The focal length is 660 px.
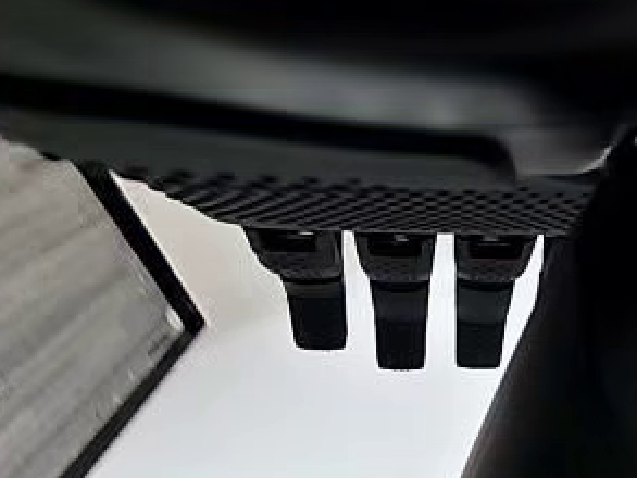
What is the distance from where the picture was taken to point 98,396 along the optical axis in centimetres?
108.4

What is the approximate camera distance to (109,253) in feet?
4.06

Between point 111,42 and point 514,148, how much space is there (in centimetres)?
3.4

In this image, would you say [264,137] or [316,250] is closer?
[264,137]

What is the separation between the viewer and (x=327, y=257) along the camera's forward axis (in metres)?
0.14

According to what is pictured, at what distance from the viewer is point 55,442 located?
995 millimetres

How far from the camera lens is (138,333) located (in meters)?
1.21

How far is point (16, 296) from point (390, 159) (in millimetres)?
1083

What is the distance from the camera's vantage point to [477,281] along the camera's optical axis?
0.507 feet

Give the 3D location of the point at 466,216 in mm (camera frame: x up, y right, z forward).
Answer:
(3, 19, 83)

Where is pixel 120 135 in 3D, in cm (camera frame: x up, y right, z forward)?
(0.9, -1.8, 6.9)

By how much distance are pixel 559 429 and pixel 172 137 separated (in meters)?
0.05

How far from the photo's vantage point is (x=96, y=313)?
3.783 feet

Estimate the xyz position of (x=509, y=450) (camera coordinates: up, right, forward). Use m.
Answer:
(-0.022, 0.020, 0.066)

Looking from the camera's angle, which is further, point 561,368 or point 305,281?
point 305,281

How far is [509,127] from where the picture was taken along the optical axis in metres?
0.06

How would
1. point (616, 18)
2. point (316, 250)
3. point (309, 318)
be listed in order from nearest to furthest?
1. point (616, 18)
2. point (316, 250)
3. point (309, 318)

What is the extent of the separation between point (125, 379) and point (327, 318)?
3.394 ft

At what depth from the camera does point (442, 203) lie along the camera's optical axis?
0.259ft

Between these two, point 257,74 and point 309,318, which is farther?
point 309,318

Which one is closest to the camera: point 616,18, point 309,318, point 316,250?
point 616,18

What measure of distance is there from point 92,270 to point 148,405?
0.847 feet

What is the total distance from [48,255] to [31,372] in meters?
0.20
